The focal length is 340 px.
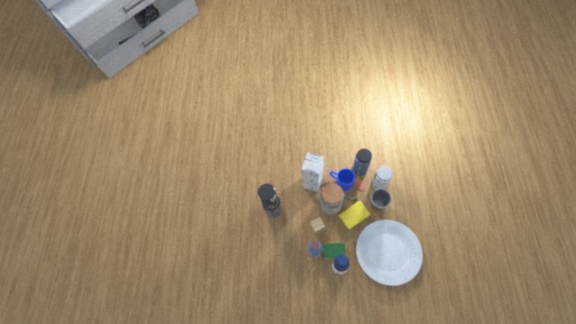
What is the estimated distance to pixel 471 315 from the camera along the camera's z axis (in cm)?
124.3

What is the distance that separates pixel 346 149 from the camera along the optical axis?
5.109 feet

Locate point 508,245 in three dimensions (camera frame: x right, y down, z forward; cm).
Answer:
(86.5, 32.7, 133.6)

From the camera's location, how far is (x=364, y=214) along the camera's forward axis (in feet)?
4.58

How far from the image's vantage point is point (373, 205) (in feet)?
4.49

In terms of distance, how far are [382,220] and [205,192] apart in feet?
2.53

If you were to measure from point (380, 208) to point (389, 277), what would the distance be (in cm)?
26.6

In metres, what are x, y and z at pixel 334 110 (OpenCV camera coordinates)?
(0.226, -0.248, 1.647)

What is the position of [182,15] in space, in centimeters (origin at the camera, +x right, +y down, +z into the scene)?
(-59.0, -81.5, 190.3)

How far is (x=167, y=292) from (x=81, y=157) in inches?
31.43

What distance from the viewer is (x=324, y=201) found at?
1321mm

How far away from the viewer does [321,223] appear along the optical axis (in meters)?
1.38

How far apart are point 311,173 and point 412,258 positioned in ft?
1.70

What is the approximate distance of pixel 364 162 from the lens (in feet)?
4.50

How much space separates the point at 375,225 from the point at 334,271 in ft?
0.83

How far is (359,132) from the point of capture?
1589 mm

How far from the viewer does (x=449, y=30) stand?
70.99 inches

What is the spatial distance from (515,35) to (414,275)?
136.9 cm
